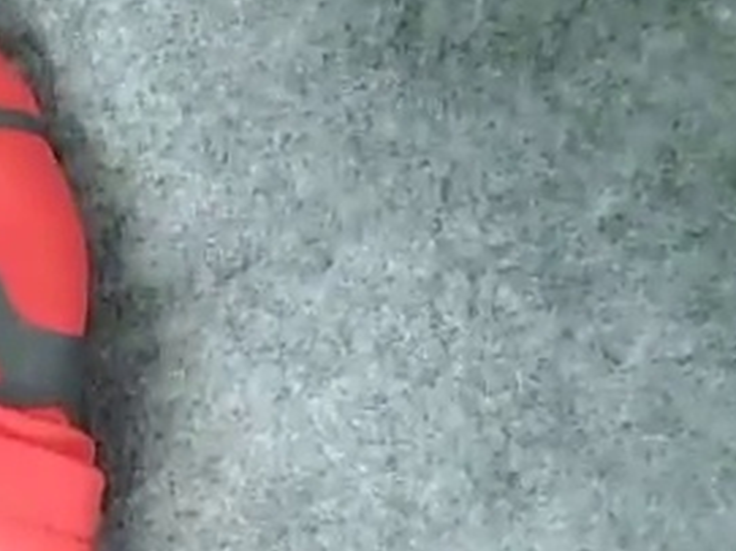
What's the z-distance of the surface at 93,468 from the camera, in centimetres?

18.8 cm

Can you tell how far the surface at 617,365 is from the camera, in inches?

9.3 in

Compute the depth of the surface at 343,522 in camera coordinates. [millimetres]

235 mm

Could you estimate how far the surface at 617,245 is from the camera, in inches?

9.2 in

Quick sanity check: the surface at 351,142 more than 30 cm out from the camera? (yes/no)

No

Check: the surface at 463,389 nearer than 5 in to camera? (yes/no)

No

